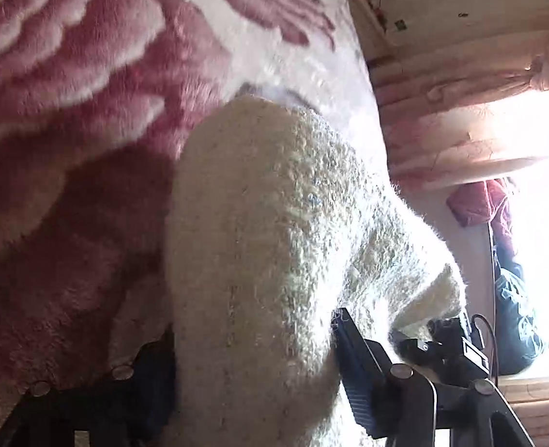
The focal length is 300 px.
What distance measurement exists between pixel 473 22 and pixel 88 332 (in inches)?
75.03

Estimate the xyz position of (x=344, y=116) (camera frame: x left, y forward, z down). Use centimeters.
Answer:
(-10.8, 42.4, -16.3)

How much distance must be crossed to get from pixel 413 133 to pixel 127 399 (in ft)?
4.569

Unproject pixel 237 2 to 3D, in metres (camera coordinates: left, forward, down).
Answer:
(0.037, 0.266, -0.249)

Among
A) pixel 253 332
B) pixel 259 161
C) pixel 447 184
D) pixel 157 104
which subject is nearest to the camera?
pixel 253 332

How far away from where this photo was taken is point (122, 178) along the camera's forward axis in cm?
14.6

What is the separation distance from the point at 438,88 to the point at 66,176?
140.3 centimetres

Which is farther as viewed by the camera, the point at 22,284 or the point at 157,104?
the point at 157,104

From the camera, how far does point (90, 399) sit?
0.197 ft

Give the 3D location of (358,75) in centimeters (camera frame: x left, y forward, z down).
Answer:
(-17.9, 55.2, -31.1)

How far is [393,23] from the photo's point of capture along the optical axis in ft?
4.069

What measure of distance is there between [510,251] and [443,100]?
0.741 m

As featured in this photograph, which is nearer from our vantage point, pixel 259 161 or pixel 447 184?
pixel 259 161

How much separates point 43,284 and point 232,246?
0.302ft

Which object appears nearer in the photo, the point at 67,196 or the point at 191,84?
the point at 67,196

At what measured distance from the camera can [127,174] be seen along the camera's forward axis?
0.488ft

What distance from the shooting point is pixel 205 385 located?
82 millimetres

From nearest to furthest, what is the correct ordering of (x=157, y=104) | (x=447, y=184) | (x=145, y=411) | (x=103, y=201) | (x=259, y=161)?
(x=145, y=411) → (x=259, y=161) → (x=103, y=201) → (x=157, y=104) → (x=447, y=184)

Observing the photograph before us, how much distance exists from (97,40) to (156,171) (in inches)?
3.87

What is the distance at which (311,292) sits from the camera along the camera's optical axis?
100 mm

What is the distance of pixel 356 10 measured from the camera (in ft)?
3.357

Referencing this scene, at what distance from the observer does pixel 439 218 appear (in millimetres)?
1180

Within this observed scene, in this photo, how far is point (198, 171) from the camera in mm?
114
